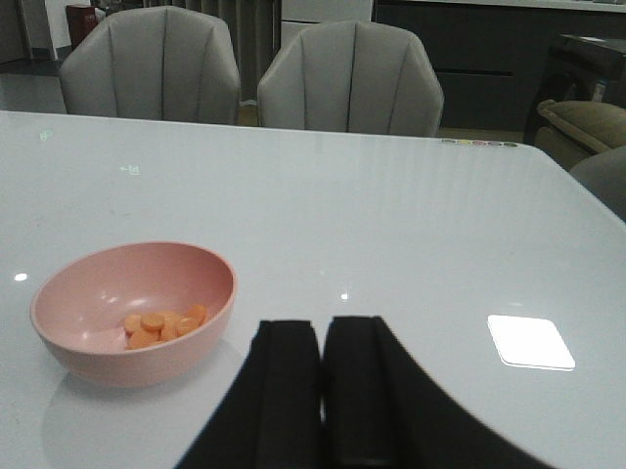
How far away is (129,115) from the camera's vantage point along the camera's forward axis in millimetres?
1354

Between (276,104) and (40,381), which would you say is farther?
(276,104)

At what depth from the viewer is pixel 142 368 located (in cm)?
29.4

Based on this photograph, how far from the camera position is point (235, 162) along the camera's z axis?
72.9cm

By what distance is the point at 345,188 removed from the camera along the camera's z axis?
0.662 m

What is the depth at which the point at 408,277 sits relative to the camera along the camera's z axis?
1.543 ft

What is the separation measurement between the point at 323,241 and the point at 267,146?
0.330 metres

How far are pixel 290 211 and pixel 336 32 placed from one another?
834 mm

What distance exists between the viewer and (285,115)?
1241 millimetres

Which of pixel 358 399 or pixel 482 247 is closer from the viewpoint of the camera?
pixel 358 399

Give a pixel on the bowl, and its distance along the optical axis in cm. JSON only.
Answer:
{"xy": [132, 314], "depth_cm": 37.7}

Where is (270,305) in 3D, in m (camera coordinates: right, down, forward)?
(-0.035, 0.072, 0.420)

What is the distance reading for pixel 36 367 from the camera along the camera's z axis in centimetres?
34.4

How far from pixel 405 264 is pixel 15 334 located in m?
0.347

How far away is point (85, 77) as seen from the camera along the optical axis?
4.171ft

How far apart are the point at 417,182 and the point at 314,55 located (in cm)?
69.3

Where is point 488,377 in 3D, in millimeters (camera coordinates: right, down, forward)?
(131, 114, 356)

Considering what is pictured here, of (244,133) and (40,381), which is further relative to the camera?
(244,133)
